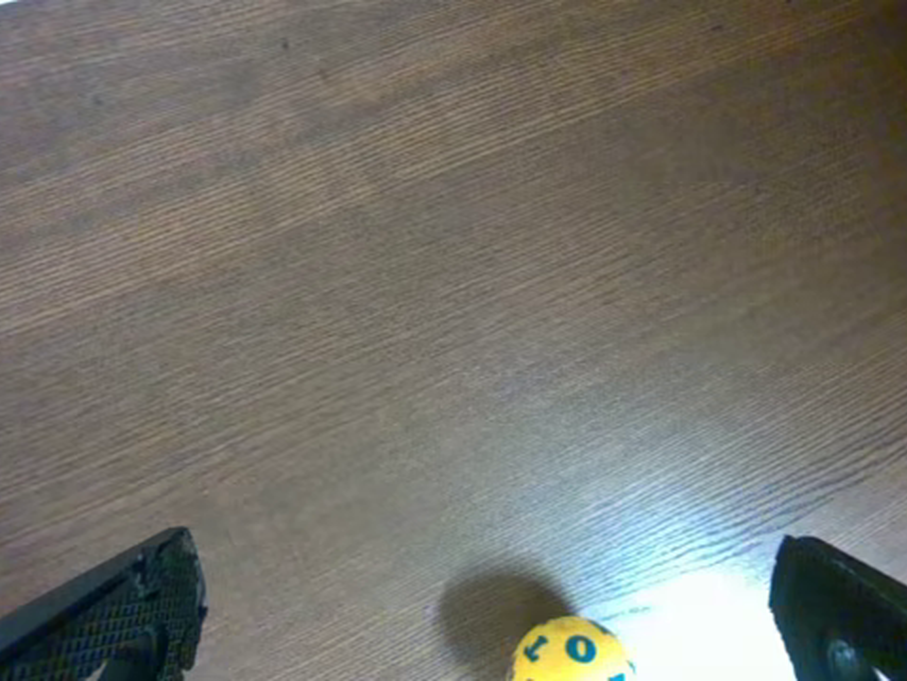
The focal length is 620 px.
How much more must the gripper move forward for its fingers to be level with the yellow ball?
13.7 centimetres
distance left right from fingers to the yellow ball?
right: 3.6 centimetres
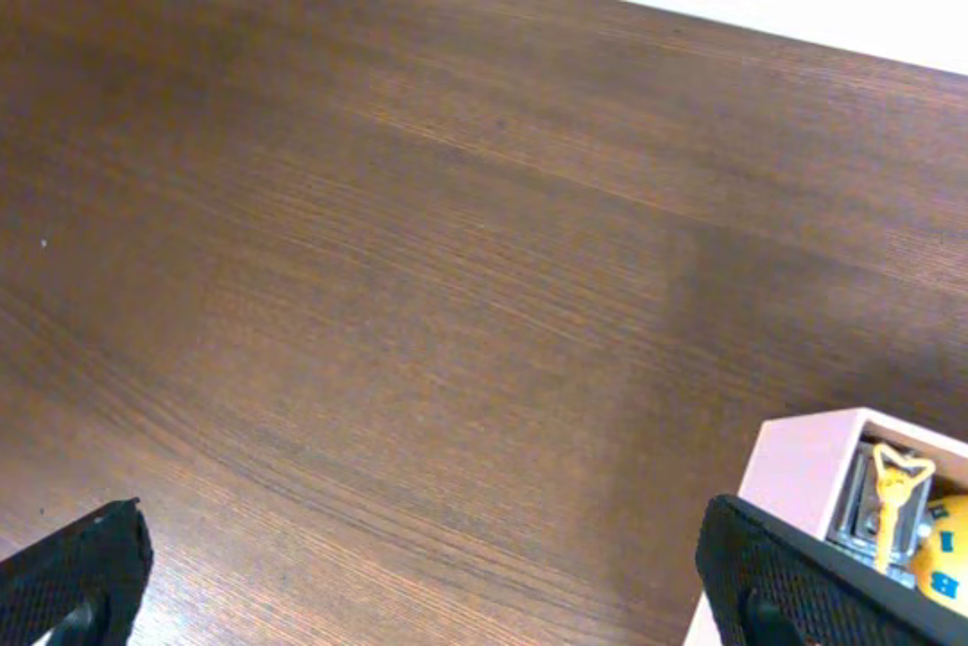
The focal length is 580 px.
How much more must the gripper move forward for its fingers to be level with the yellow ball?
12.4 centimetres
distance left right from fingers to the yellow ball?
right: 24.8 centimetres
